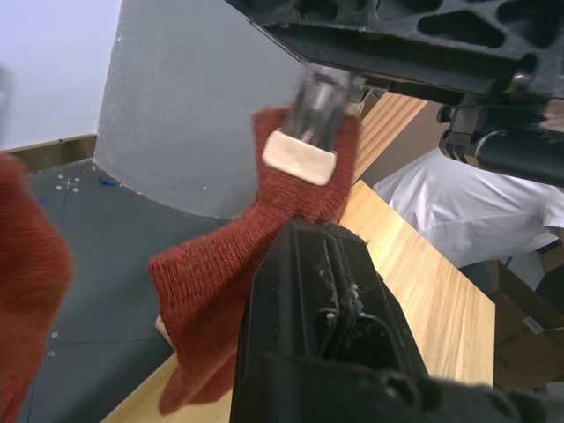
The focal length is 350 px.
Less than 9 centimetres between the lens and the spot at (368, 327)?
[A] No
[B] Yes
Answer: B
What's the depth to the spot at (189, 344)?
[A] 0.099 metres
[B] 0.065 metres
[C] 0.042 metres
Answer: A
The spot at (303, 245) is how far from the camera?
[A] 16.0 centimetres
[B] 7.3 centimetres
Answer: B
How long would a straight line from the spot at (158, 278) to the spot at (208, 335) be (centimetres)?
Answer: 2.2 centimetres.
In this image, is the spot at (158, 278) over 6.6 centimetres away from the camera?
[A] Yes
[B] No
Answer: A
